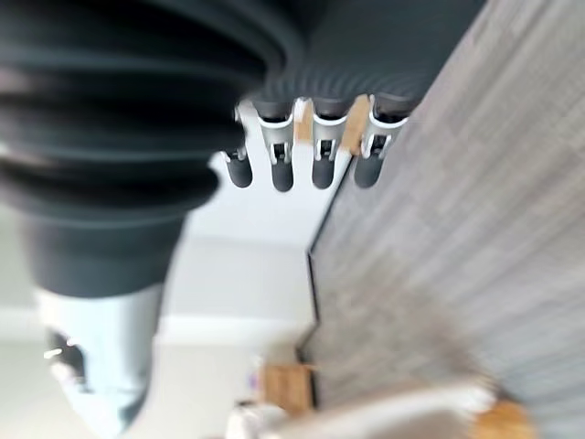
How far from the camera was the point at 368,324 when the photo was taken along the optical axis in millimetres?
1417

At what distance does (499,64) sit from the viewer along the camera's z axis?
0.856m

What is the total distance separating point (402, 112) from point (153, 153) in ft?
0.333

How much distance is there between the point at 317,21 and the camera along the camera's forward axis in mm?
74

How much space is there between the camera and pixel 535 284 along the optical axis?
2.339 feet

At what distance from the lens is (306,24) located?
0.242 ft

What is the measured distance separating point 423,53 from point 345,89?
0.080 ft

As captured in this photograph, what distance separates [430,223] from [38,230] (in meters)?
1.179

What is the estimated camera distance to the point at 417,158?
1186 mm

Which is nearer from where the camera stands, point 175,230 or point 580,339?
point 175,230

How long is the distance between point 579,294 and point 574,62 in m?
0.536

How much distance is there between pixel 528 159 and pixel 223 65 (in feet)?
3.170

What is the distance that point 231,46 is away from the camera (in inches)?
2.60

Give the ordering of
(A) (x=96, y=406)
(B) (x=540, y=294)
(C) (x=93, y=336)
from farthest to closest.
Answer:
(B) (x=540, y=294) → (A) (x=96, y=406) → (C) (x=93, y=336)

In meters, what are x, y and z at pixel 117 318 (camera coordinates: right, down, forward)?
(-0.054, 0.029, 0.096)

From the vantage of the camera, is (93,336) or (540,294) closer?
(93,336)

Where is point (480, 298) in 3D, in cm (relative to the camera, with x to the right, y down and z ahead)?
(59.5, 19.5, 85.5)

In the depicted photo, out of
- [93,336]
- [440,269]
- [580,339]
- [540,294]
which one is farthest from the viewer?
[440,269]

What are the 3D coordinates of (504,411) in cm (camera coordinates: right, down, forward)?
(54.9, 43.6, 69.8)

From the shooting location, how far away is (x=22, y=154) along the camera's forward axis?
0.209 feet

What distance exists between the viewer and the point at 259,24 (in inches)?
2.53

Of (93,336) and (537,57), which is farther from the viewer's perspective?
(537,57)

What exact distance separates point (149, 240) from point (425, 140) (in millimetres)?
1288
